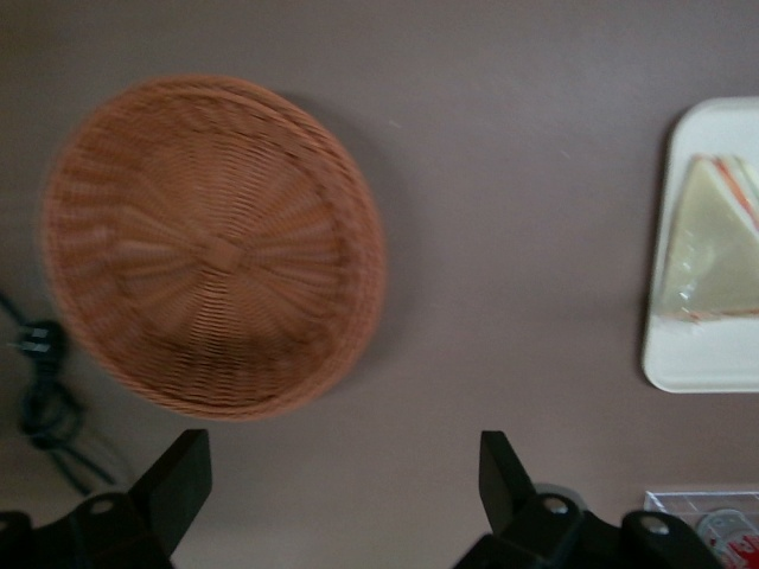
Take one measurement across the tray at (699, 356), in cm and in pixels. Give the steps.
Physical span ~ 27.0 cm
Opposite edges: (700, 103), (700, 392)
Span in the image = 392 - 103 = 289 px
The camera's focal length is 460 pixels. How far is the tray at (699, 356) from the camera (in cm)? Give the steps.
Distance = focal length * physical span / span in the image = 460 * 27.0 / 289 = 43.0 cm
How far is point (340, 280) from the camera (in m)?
0.422
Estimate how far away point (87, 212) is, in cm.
40.2
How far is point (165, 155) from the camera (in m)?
0.404
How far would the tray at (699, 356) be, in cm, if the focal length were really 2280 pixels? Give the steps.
Distance = focal length * physical span / span in the image = 2280 * 27.0 / 289 = 213.0 cm
